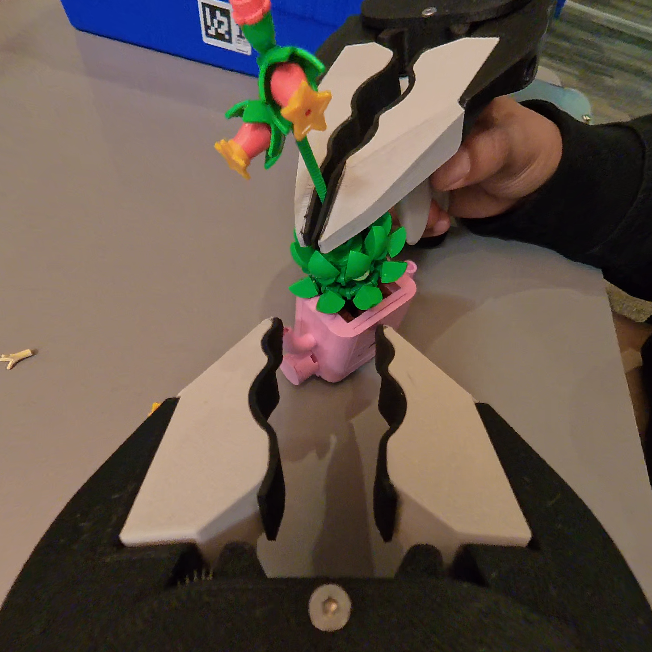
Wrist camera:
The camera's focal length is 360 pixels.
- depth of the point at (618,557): 5.5 centimetres
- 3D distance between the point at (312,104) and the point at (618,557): 10.2 centimetres
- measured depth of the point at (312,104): 8.0 centimetres
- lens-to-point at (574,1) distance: 323.1 centimetres
